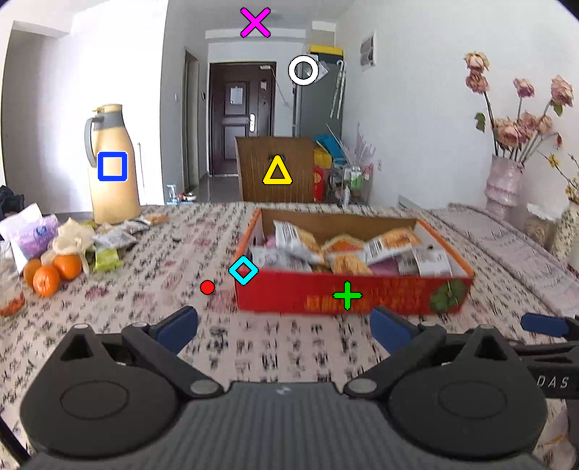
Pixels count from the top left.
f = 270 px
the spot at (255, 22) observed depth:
308.0 cm
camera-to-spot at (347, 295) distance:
31.5 cm
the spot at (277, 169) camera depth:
124.8 cm
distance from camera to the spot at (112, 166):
54.1 cm
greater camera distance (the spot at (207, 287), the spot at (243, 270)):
The spot at (207, 287)
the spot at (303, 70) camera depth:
258.7 cm
